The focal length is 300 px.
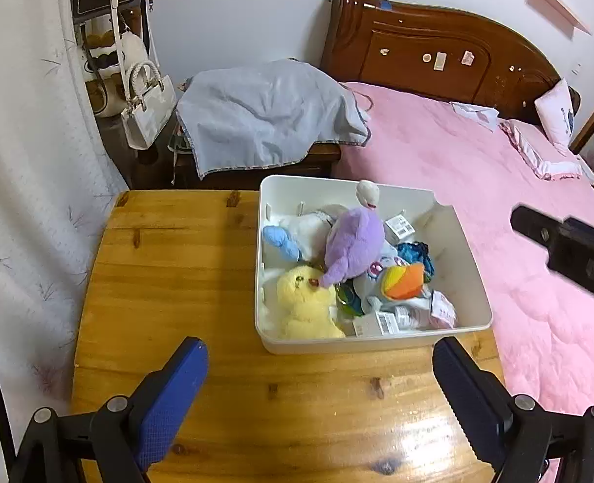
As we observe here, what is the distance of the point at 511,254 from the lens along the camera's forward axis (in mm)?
551

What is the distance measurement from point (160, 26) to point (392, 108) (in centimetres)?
77.0

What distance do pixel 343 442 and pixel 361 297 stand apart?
0.178 metres

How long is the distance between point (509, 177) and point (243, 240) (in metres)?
0.785

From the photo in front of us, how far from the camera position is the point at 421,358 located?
13.48 inches

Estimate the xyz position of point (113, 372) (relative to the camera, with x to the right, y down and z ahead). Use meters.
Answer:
(-0.234, 0.159, 0.300)

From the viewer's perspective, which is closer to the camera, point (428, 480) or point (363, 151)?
point (428, 480)

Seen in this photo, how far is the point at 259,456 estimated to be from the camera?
26.6cm

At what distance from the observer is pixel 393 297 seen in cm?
34.5

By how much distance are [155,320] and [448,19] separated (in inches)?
46.40

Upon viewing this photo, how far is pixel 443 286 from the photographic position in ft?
1.276

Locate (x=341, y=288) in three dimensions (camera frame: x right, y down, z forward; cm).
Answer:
(5.5, 5.9, 37.2)

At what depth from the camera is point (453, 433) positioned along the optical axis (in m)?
0.282

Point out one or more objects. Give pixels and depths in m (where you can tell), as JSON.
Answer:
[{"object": "wooden table", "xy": [199, 283], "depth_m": 0.383}, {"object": "white bin", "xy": [471, 268], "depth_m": 0.351}, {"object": "pink cover", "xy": [488, 185], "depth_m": 0.680}, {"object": "yellow plush", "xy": [304, 305], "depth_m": 0.332}, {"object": "purple plush", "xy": [356, 239]}, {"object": "grey cloth", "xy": [263, 112], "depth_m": 0.705}]

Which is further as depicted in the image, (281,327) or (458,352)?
(281,327)

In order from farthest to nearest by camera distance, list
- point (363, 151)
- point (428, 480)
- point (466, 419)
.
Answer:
point (363, 151)
point (428, 480)
point (466, 419)

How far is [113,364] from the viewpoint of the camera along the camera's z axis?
1.004 feet

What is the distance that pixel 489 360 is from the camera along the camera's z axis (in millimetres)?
341
